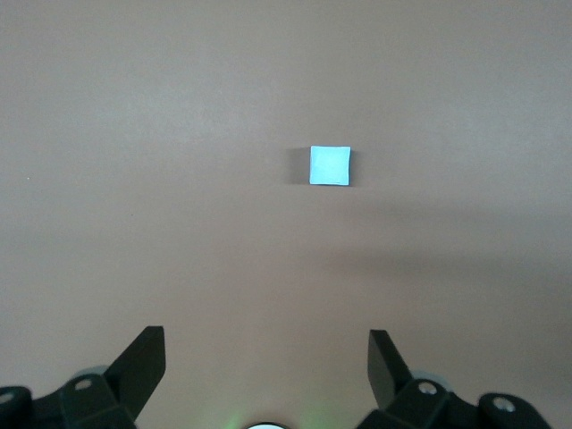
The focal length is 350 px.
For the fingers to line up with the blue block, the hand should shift 2.8 inches to the right.
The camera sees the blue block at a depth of 21.6 inches.
